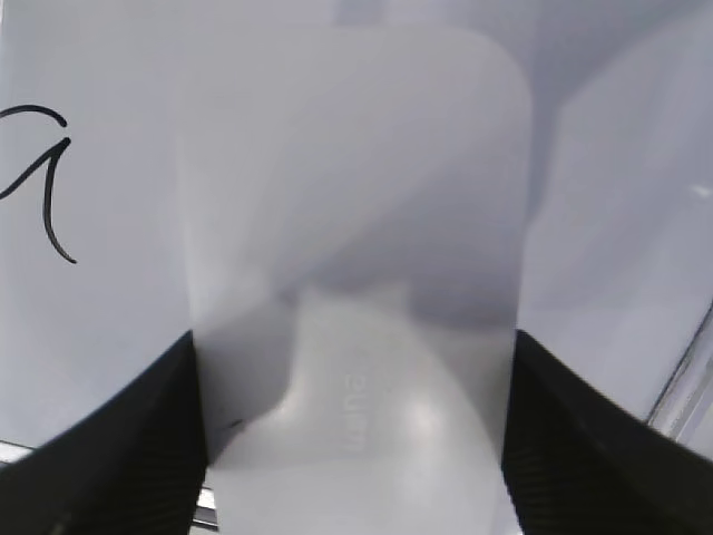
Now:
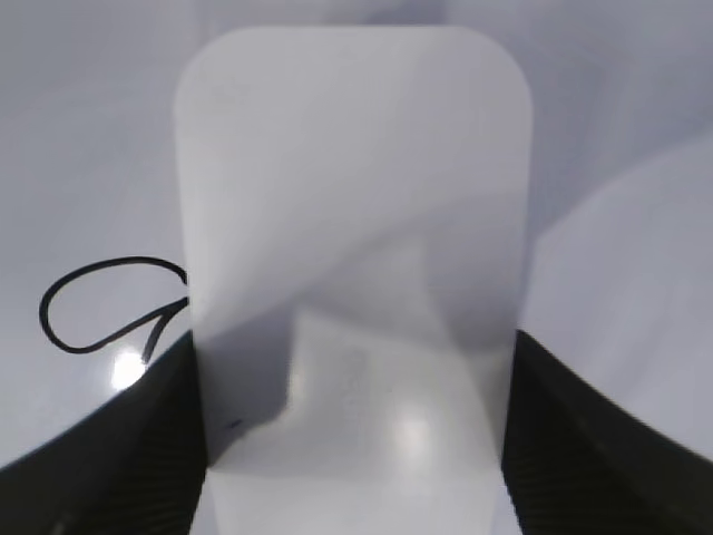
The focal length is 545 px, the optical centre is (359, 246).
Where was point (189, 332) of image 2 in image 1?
on the gripper
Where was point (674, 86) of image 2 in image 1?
out of view
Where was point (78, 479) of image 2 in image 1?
on the gripper
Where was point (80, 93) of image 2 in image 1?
out of view
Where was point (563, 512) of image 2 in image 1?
on the gripper
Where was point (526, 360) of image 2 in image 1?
on the gripper
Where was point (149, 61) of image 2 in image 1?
out of view
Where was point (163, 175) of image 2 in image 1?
[32, 37]
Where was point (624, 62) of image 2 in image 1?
out of view
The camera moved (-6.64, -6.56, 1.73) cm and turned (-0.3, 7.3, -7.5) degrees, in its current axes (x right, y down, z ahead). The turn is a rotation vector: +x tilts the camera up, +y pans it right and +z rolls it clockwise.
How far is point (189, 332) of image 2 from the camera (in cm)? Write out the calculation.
Same point in image 1: it moves with the camera, so can't triangulate
Estimated depth ~ 11.0 cm
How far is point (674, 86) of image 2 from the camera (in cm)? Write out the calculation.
Same point in image 1: out of view, so can't triangulate
Estimated depth ~ 15.0 cm
